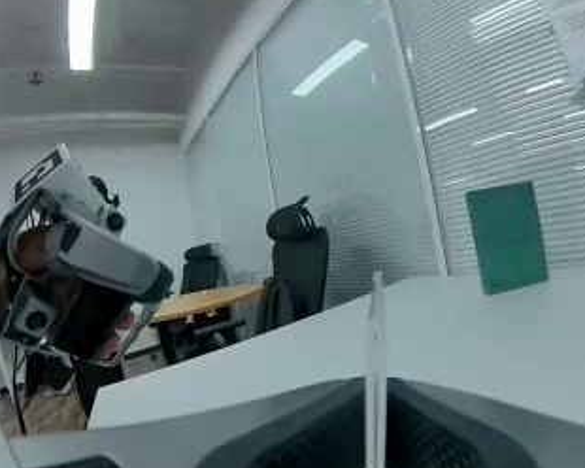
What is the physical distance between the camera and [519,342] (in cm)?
31.4

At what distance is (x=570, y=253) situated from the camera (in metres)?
0.53

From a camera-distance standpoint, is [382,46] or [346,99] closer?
[382,46]

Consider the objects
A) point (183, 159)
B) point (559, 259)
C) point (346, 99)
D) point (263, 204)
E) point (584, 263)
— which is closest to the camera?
point (584, 263)

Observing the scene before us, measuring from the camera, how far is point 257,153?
6.546ft

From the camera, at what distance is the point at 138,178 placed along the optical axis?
12.235ft

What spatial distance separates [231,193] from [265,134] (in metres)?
0.79

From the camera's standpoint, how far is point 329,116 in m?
1.33

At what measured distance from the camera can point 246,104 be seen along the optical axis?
6.866ft

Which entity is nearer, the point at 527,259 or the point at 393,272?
the point at 527,259

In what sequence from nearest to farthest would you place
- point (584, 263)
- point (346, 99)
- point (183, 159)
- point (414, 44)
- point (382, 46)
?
point (584, 263), point (414, 44), point (382, 46), point (346, 99), point (183, 159)

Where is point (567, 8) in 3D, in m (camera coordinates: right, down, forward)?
(0.684, -0.652, 0.414)

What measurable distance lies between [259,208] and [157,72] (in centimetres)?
252.6

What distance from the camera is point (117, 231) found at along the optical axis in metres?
0.25

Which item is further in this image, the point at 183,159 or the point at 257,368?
the point at 183,159

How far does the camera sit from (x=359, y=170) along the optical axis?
1202 mm

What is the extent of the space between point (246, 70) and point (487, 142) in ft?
6.26

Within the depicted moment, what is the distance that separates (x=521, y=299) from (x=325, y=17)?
5.042 ft

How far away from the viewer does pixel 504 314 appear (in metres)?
0.42

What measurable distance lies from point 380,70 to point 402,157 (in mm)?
386

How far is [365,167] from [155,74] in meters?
3.33

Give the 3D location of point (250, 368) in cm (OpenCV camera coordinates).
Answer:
(-9.0, 25.5, 53.0)

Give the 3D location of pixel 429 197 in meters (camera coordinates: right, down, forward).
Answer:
(0.470, -0.134, 0.906)
